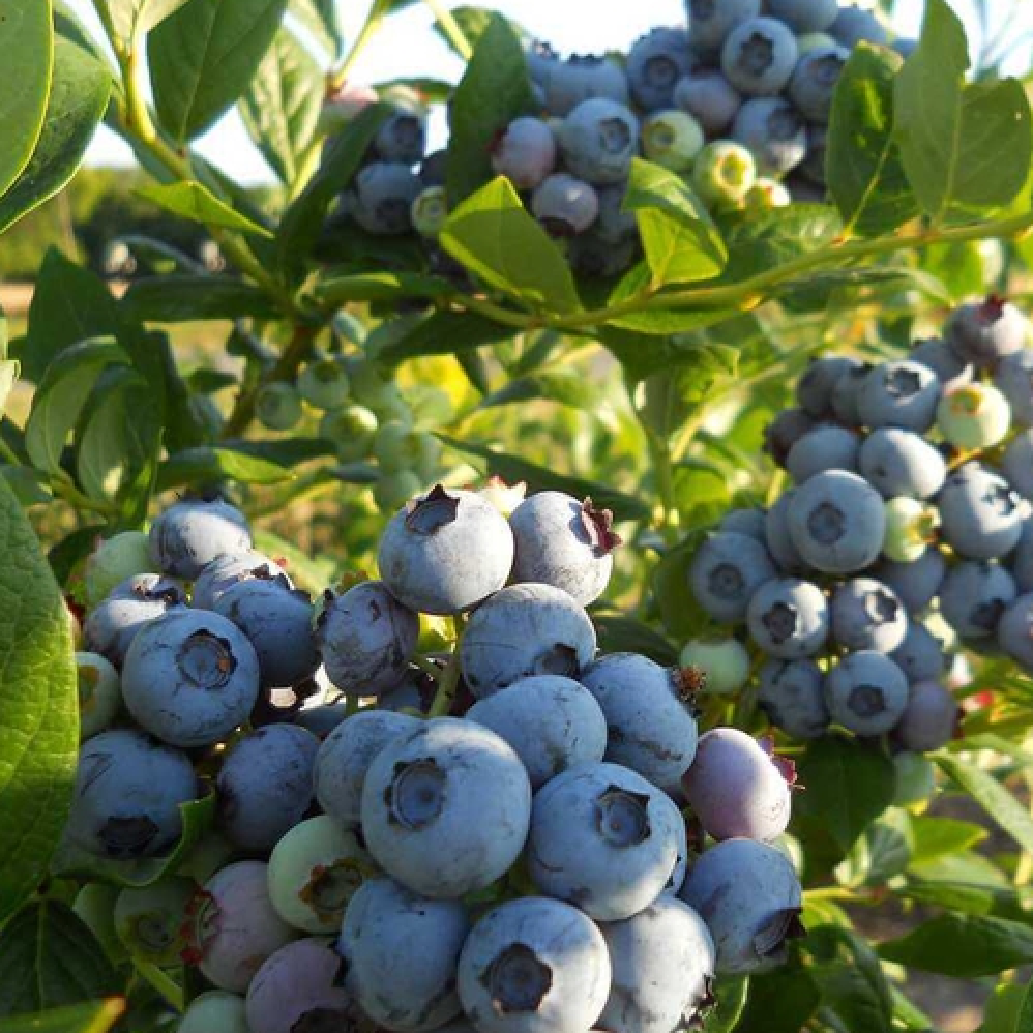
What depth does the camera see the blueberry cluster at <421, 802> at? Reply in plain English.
From where the picture was taken, the blueberry cluster at <421, 802> is about 22.0 cm away.
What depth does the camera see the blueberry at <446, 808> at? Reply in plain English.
From where the picture was taken, the blueberry at <446, 808> is about 21.9 cm away.
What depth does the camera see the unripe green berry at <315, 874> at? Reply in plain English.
From where the picture was taken, the unripe green berry at <315, 874> is about 23.1 cm away.
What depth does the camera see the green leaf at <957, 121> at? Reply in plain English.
From where the picture was taken, the green leaf at <957, 121> is about 33.5 cm away.
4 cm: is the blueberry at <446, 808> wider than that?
no
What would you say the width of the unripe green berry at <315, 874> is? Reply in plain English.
The unripe green berry at <315, 874> measures 1.2 cm across.
